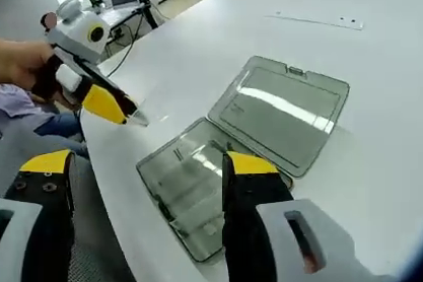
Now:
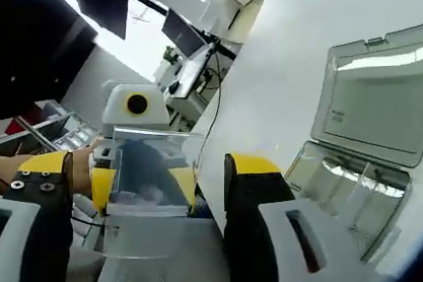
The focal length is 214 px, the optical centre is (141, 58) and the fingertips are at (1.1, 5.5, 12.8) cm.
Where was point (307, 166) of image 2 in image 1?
[197, 139]
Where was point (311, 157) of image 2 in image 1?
[204, 131]
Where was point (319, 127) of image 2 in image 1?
[217, 111]
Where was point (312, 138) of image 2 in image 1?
[209, 117]
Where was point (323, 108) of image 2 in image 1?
[226, 98]
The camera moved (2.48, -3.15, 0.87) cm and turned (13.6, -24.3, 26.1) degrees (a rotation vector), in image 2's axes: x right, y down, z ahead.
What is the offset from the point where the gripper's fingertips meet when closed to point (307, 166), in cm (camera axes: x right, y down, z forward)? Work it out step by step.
Match in image 1: (197, 139)
Lens distortion: too large to triangulate
Depth ≈ 18.3 cm
Right of the camera ≈ 21.0 cm
Down from the camera ≈ 13.7 cm
Offset = (right, down, depth) − fingertips = (21.0, 13.7, 18.3) − (1.1, 5.5, 12.8) = (19.9, 8.2, 5.5) cm
If I closed now, would that point be between the fingertips? no
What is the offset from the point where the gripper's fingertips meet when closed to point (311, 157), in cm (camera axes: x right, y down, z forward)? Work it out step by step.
Match in image 1: (204, 131)
Lens distortion: too large to triangulate
Depth ≈ 18.2 cm
Right of the camera ≈ 21.2 cm
Down from the camera ≈ 12.4 cm
Offset = (right, down, depth) − fingertips = (21.2, 12.4, 18.2) − (1.1, 5.5, 12.8) = (20.1, 6.9, 5.4) cm
If I closed now, would that point be between the fingertips? no
